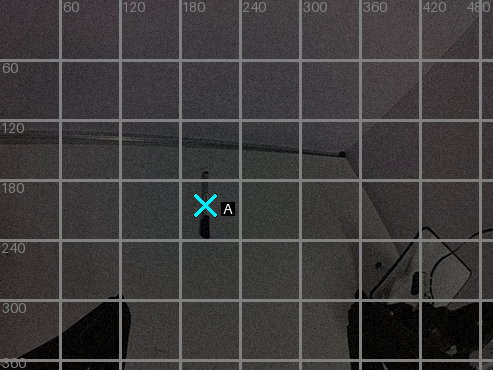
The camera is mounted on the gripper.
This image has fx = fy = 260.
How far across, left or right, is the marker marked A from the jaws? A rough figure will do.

My estimate is 6 cm to the left.

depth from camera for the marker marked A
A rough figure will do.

Looks like 47 cm.

